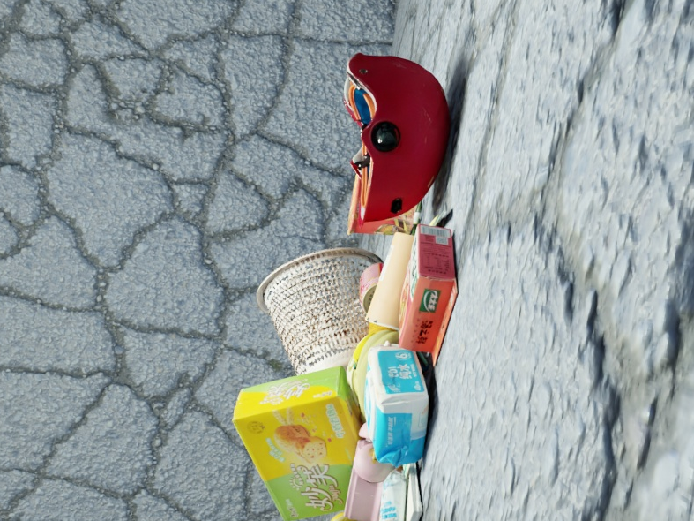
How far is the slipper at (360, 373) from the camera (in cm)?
107.8
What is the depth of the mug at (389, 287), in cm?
106.1
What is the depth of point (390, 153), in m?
1.054
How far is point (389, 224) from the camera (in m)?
1.347
